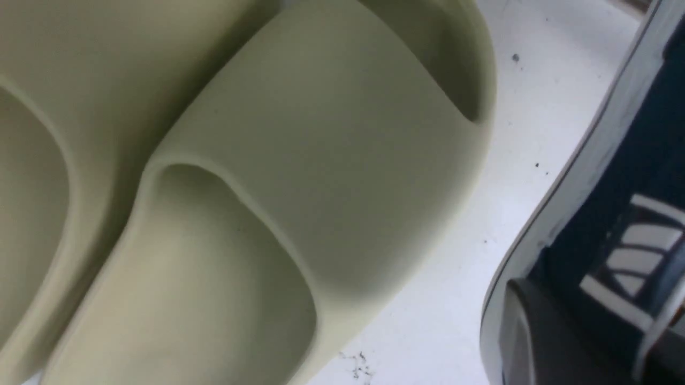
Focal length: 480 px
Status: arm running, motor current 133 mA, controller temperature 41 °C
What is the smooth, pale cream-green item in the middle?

It is a slip-on slide sandal.

I'm wondering how far the spot at pixel (381, 136) is from the spot at pixel (299, 30). Report lengths in cm.

Just about 4.7 centimetres.

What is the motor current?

133 mA

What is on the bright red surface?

The surface is white, not red; pale slides are on it.

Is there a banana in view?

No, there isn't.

Next: the spot at pixel (321, 161) or the spot at pixel (171, 282), which is closer to the camera?

The spot at pixel (321, 161) is the nearer one.

